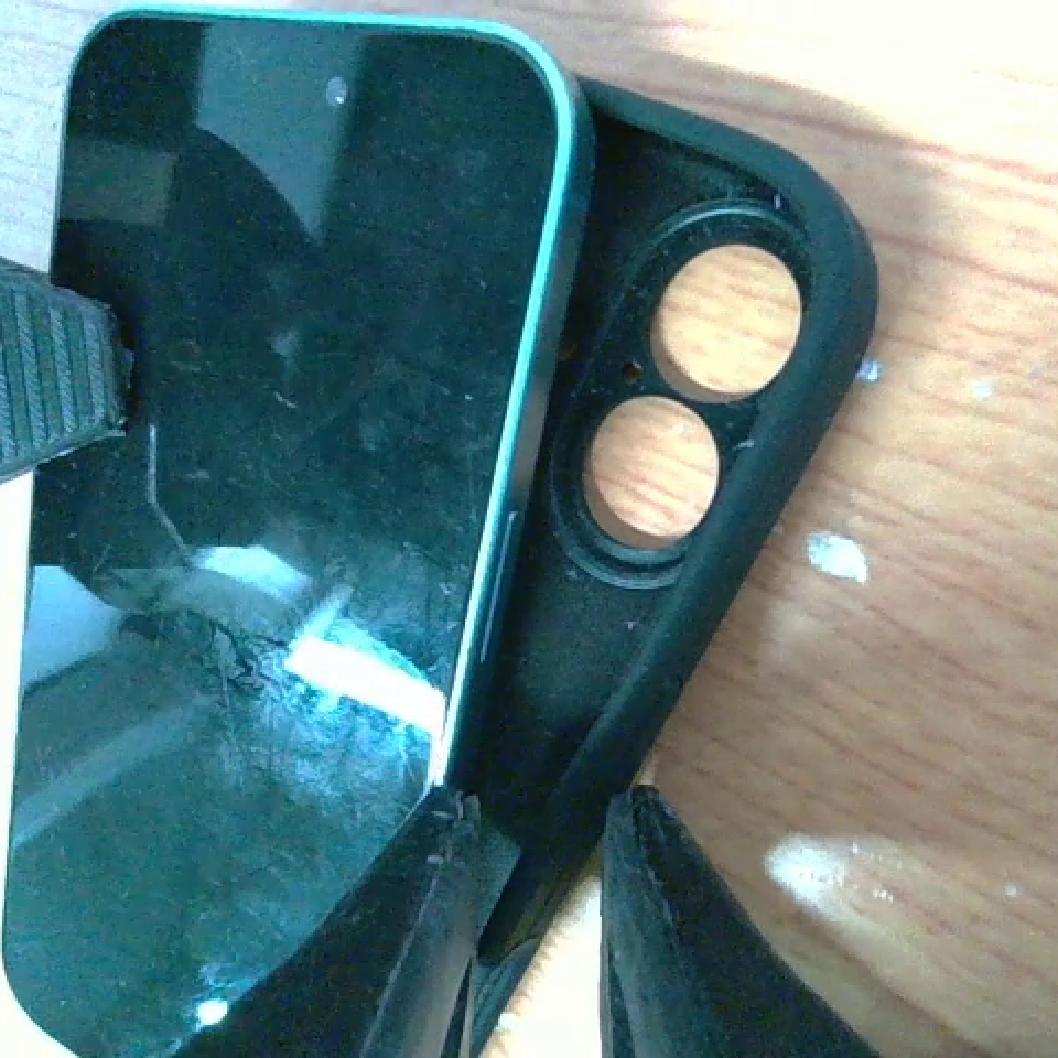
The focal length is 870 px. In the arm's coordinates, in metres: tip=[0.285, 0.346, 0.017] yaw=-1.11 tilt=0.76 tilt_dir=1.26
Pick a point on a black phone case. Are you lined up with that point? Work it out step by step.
Black phone case: at (713, 441)
Going straight down, the gripper lands at: (548, 818)
Error right in the picture ≈ 0.017 m
Error up in the picture ≈ 0.042 m
Picture right, in the arm's axes = (cos(yaw), sin(yaw)) = (cos(-1.11), sin(-1.11)) = (0.445, -0.896)
Picture up, in the arm's axes = (-sin(yaw), cos(yaw)) = (0.896, 0.445)
Move = error right * picture right + error up * picture up = 0.017 * (0.445, -0.896) + 0.042 * (0.896, 0.445) = (0.045, 0.003) m
New position = tip + move = (0.285, 0.346) + (0.045, 0.003) = (0.330, 0.349) m
Distance to move = sqrt(0.045^2 + 0.003^2) = 0.045 m
Lined up (within 0.02 m)? 0.045 >= 0.02, so no
